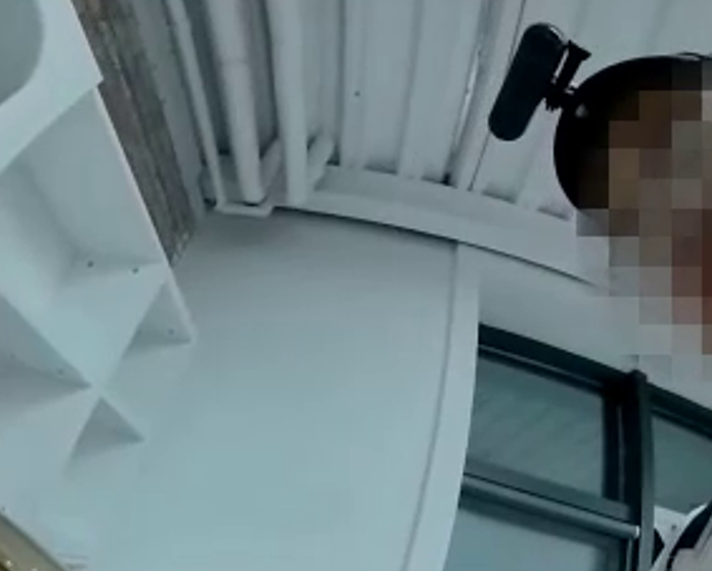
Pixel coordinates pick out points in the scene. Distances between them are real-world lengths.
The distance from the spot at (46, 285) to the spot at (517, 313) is 1.8 m.
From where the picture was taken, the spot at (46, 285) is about 0.7 m away.
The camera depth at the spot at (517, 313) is 1.8 m.
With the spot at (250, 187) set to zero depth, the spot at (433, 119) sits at 0.2 m.
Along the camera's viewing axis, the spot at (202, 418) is 1.0 m out.
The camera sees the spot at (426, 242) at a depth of 1.7 m.
